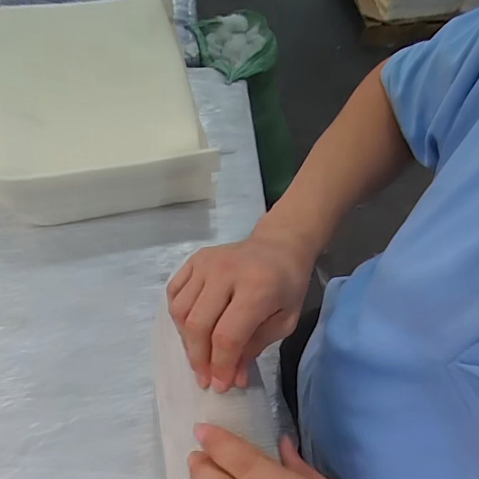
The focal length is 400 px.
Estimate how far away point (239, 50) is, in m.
1.085
